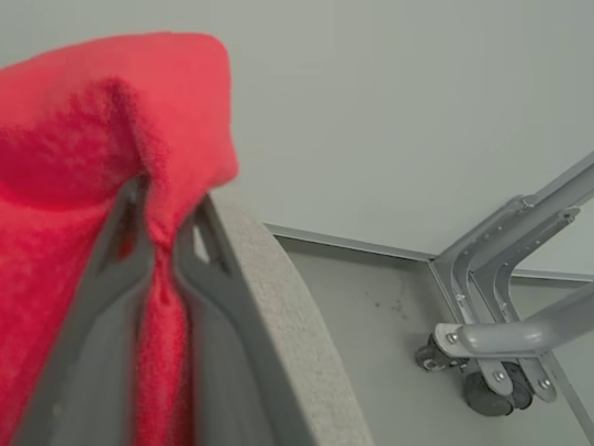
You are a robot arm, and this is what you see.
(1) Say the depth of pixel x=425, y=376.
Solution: Depth: 0.774 metres.
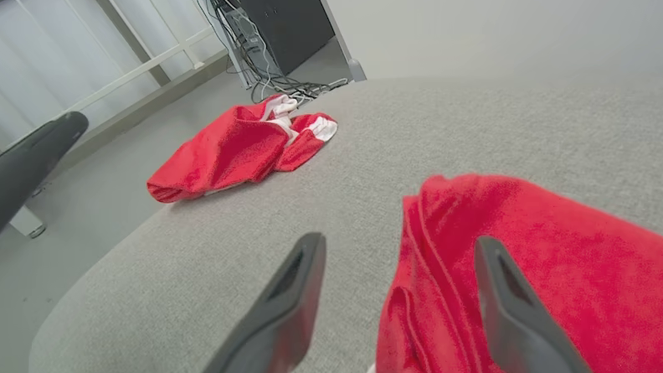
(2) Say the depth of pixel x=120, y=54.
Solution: Depth: 3.174 metres.
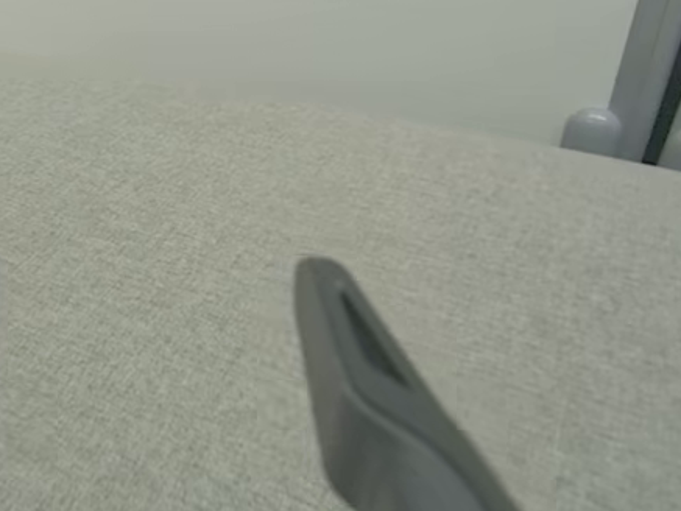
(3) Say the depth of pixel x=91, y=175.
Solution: Depth: 0.326 metres.
